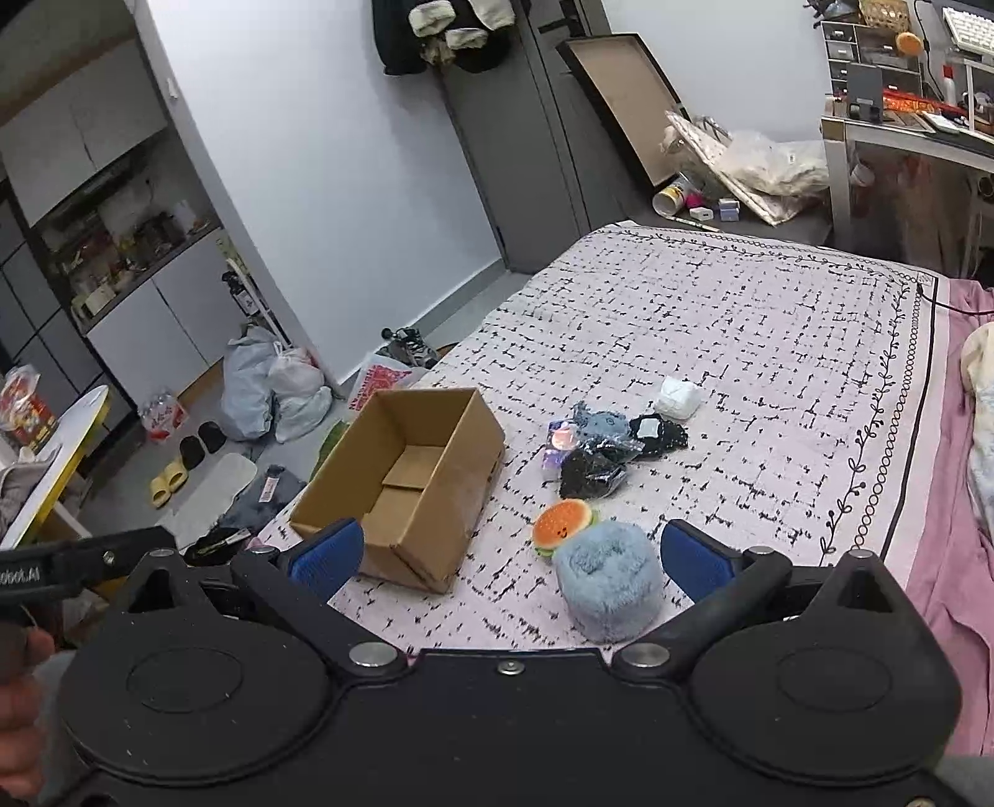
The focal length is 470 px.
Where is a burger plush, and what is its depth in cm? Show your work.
Pixel: (563, 525)
Edge pixels: (533, 544), (586, 503)
Apparent size = √((586 − 533)² + (544 − 503)²) = 67 px
Actual size ≈ 6.0 cm
Depth = focal length × actual size ÷ apparent size = 470 × 6.0 ÷ 67 = 42.1 cm
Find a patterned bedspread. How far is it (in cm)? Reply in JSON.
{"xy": [777, 348], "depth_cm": 49.3}
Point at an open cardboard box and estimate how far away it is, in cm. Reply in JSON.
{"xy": [404, 491], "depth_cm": 53.7}
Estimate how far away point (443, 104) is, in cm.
149.9
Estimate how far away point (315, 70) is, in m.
1.111
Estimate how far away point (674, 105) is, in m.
1.001
